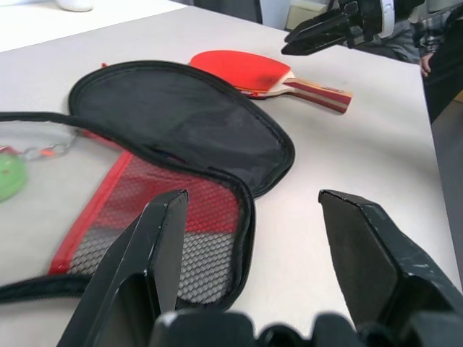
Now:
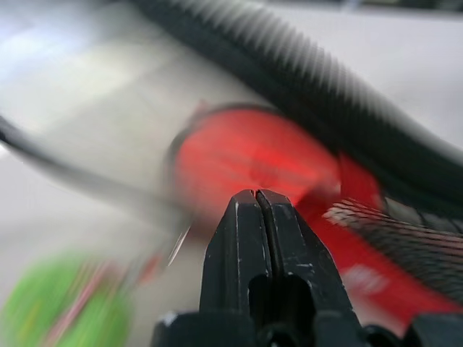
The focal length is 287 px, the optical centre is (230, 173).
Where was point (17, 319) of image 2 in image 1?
out of view
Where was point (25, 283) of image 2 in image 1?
out of view
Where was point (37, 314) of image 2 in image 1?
out of view
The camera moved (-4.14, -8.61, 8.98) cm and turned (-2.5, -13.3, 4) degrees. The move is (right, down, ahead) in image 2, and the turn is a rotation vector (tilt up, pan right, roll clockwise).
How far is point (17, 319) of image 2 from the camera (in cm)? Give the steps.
In image 1: out of view, so can't triangulate
Estimated depth ≈ 17.6 cm
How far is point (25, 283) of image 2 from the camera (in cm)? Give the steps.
In image 1: out of view, so can't triangulate
Estimated depth ≈ 19.2 cm
